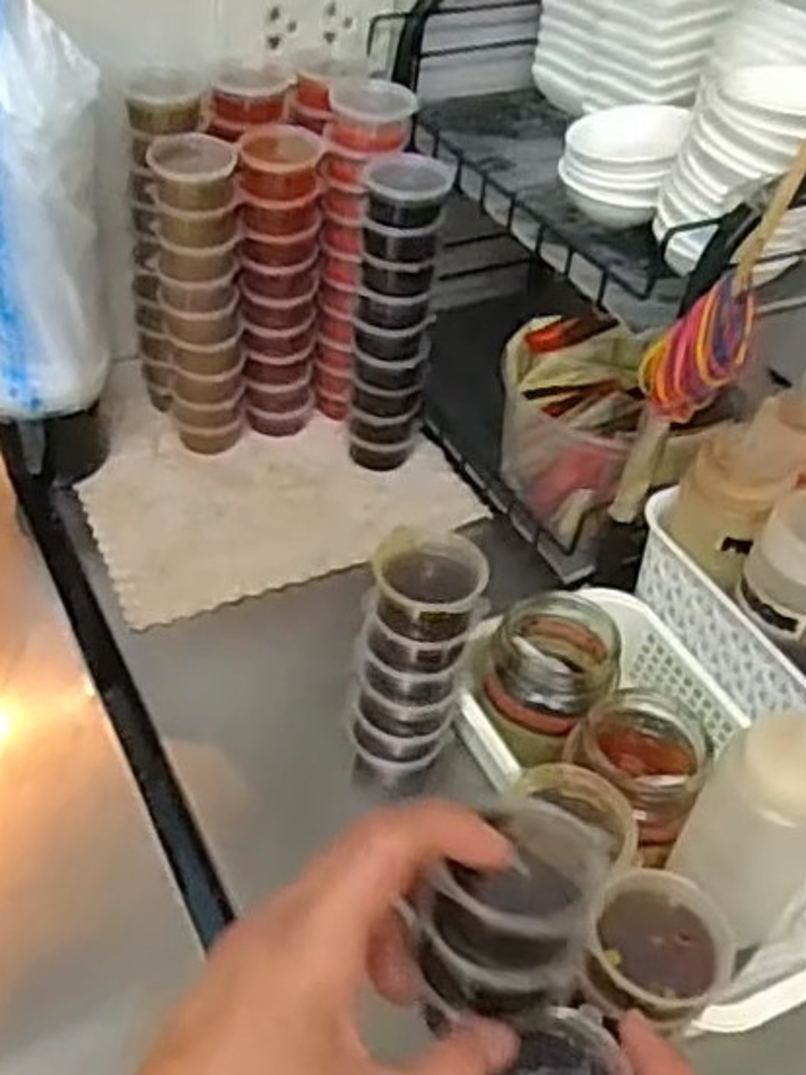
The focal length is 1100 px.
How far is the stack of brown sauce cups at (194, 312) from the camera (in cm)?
71.5
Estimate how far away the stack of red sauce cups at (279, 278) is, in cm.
73.2
